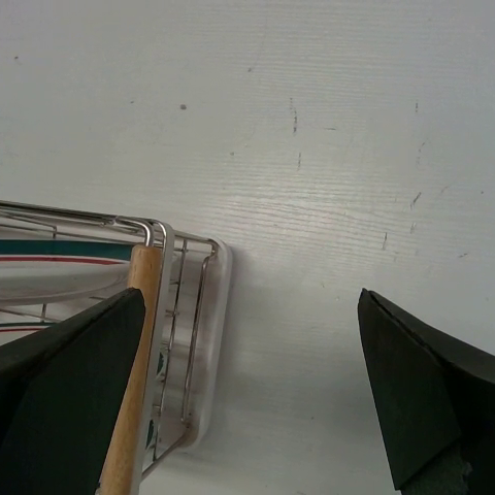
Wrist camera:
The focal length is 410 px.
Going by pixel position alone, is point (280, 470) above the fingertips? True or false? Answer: false
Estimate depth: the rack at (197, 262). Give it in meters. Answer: 0.366 meters
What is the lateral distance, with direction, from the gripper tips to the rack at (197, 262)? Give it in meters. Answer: left 0.058 meters
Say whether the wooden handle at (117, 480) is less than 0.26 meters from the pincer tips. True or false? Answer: true
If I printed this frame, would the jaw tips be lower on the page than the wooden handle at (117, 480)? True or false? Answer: false
